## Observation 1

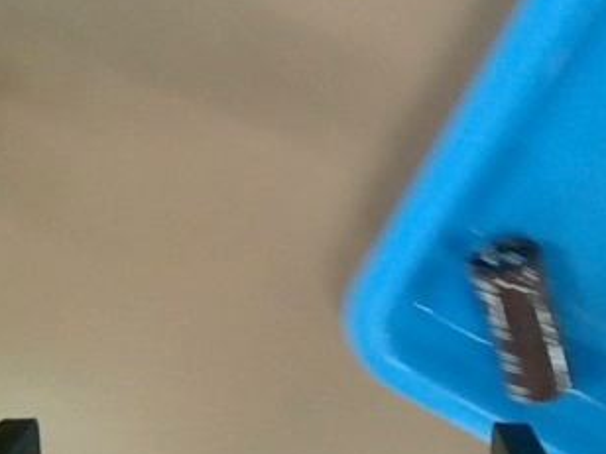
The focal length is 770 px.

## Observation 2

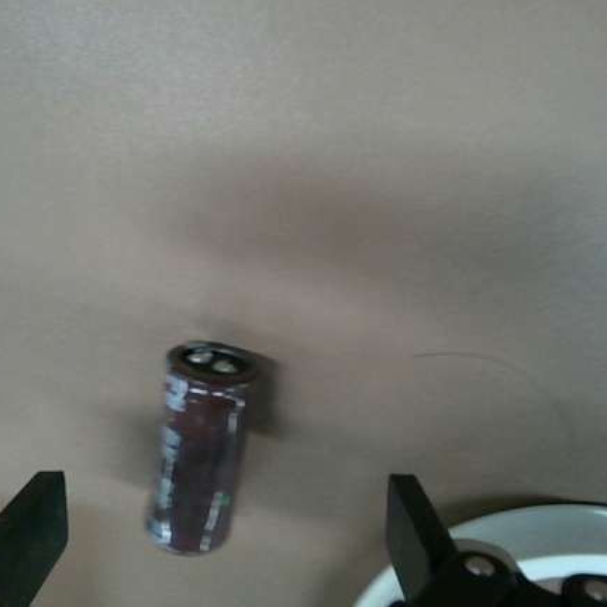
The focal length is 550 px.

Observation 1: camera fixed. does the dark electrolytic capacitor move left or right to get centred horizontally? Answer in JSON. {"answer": "left"}
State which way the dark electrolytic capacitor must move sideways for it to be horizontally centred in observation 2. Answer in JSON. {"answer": "right"}
